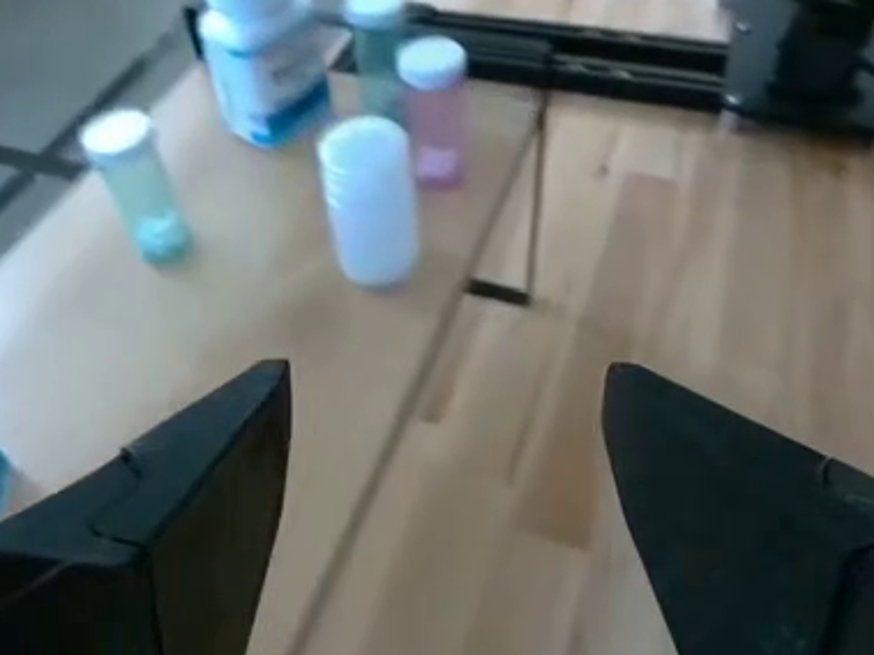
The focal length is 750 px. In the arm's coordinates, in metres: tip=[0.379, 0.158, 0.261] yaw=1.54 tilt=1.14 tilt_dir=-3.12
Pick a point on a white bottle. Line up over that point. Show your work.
White bottle: at (370, 197)
Spot straight below the gripper: below the picture
Gap right in the picture ≈ -0.027 m
Gap up in the picture ≈ 0.144 m
Picture right, in the arm's axes = (cos(yaw), sin(yaw)) = (cos(1.54), sin(1.54)) = (0.031, 1.000)
Picture up, in the arm's axes = (-sin(yaw), cos(yaw)) = (-1.000, 0.031)
Move = gap right × picture right + gap up × picture up = -0.027 × (0.031, 1.000) + 0.144 × (-1.000, 0.031) = (-0.145, -0.023) m
New position = tip + move = (0.379, 0.158) + (-0.145, -0.023) = (0.234, 0.135) m
Distance to move = √((-0.145)² + (-0.023)²) = 0.147 m
Lined up before the move (within 0.02 m)? 0.147 ≥ 0.02, so no
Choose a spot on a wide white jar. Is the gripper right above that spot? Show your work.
Wide white jar: at (257, 8)
Spot straight below the gripper: below the picture
Gap right in the picture ≈ -0.077 m
Gap up in the picture ≈ 0.244 m
Picture right, in the arm's axes = (cos(yaw), sin(yaw)) = (cos(1.54), sin(1.54)) = (0.031, 1.000)
Picture up, in the arm's axes = (-sin(yaw), cos(yaw)) = (-1.000, 0.031)
Move = gap right × picture right + gap up × picture up = -0.077 × (0.031, 1.000) + 0.244 × (-1.000, 0.031) = (-0.246, -0.069) m
New position = tip + move = (0.379, 0.158) + (-0.246, -0.069) = (0.133, 0.089) m
Distance to move = √((-0.246)² + (-0.069)²) = 0.255 m
Lined up (within 0.02 m)? 0.255 ≥ 0.02, so no
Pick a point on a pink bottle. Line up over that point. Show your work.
Pink bottle: at (437, 109)
Spot straight below the gripper: below the picture
Gap right in the picture ≈ -0.002 m
Gap up in the picture ≈ 0.198 m
Picture right, in the arm's axes = (cos(yaw), sin(yaw)) = (cos(1.54), sin(1.54)) = (0.031, 1.000)
Picture up, in the arm's axes = (-sin(yaw), cos(yaw)) = (-1.000, 0.031)
Move = gap right × picture right + gap up × picture up = -0.002 × (0.031, 1.000) + 0.198 × (-1.000, 0.031) = (-0.198, 0.004) m
New position = tip + move = (0.379, 0.158) + (-0.198, 0.004) = (0.181, 0.162) m
Distance to move = √((-0.198)² + 0.004²) = 0.198 m
Lined up before the move (within 0.02 m)? 0.198 ≥ 0.02, so no
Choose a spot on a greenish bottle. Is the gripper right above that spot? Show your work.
Greenish bottle: at (132, 183)
Spot straight below the gripper: below the picture
Gap right in the picture ≈ -0.121 m
Gap up in the picture ≈ 0.165 m
Picture right, in the arm's axes = (cos(yaw), sin(yaw)) = (cos(1.54), sin(1.54)) = (0.031, 1.000)
Picture up, in the arm's axes = (-sin(yaw), cos(yaw)) = (-1.000, 0.031)
Move = gap right × picture right + gap up × picture up = -0.121 × (0.031, 1.000) + 0.165 × (-1.000, 0.031) = (-0.169, -0.116) m
New position = tip + move = (0.379, 0.158) + (-0.169, -0.116) = (0.210, 0.042) m
Distance to move = √((-0.169)² + (-0.116)²) = 0.205 m
Lined up (within 0.02 m)? 0.205 ≥ 0.02, so no
